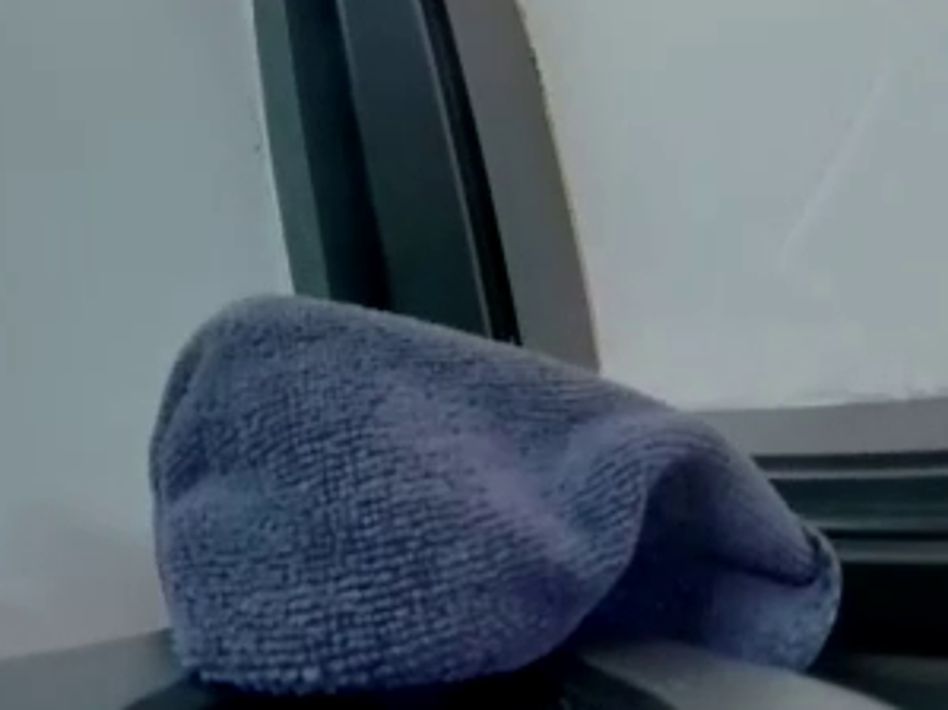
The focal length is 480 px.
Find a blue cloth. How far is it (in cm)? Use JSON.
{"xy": [388, 502], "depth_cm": 6.4}
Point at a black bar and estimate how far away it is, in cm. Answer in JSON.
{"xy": [499, 71], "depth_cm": 17.3}
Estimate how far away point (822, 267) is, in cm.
13.2
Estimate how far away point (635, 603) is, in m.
0.079
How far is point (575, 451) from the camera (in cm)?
7.5
